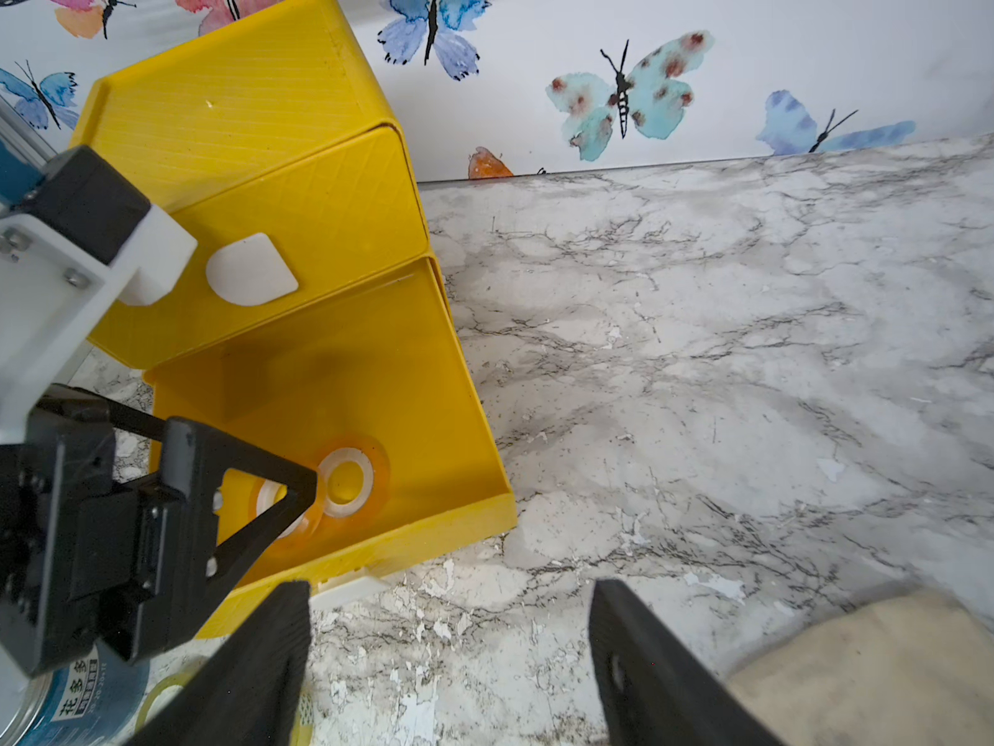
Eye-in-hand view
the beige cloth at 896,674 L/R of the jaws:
right
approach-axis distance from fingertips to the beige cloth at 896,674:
68 mm
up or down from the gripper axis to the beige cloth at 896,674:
down
